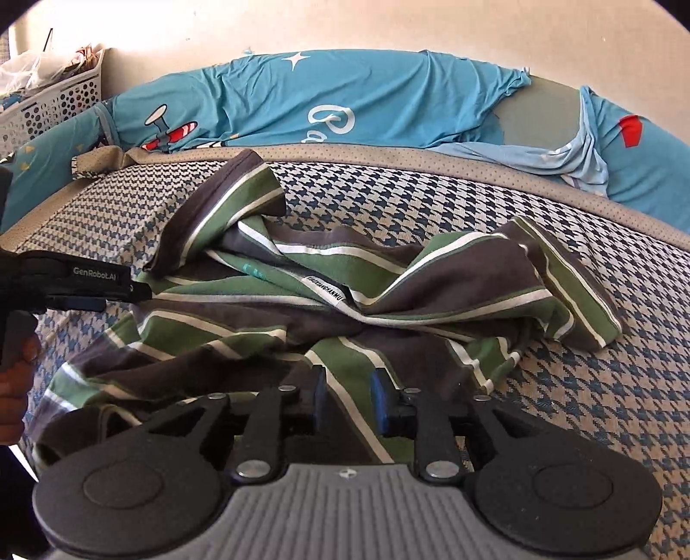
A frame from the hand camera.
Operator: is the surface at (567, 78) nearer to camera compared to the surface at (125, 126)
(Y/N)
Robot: Y
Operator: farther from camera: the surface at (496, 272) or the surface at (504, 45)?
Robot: The surface at (504, 45) is more distant.
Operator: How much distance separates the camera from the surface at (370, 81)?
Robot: About 39.9cm.
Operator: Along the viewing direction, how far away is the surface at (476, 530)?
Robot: Approximately 3.9cm.
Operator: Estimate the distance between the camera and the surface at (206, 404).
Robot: 8.2cm, roughly.
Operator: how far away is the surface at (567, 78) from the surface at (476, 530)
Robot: About 62.4cm, straight-line.
